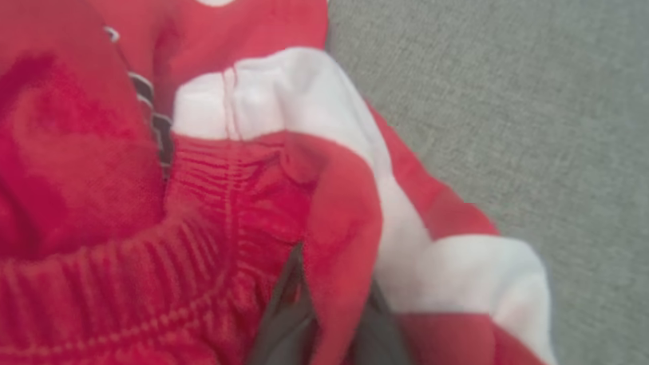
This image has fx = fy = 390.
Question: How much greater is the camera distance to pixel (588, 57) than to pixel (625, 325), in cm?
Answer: 4.0 centimeters

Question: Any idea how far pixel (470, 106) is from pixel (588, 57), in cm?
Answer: 4.7 centimeters

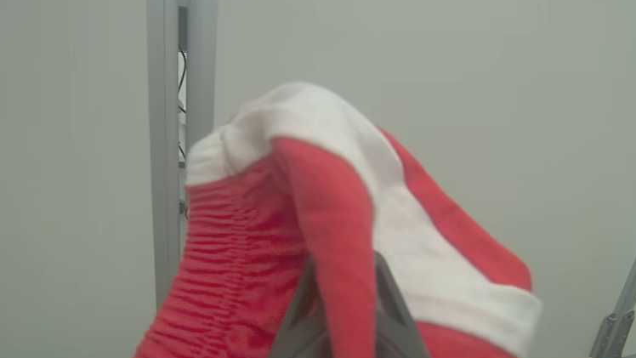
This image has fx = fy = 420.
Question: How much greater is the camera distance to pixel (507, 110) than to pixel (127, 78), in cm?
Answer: 17.4 centimeters

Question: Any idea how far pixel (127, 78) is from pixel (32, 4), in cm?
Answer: 11.0 centimeters

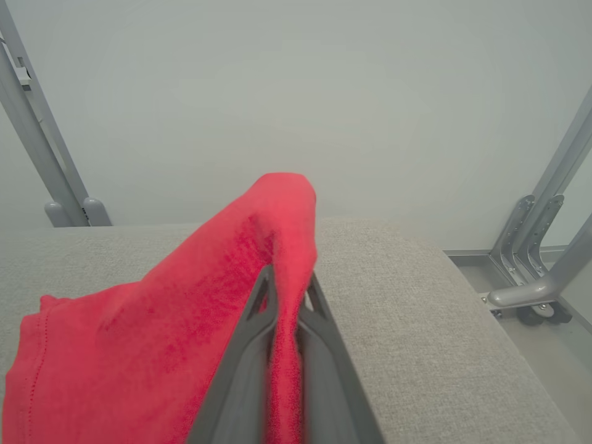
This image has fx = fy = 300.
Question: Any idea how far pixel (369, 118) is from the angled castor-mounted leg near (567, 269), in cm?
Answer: 49.7 centimeters

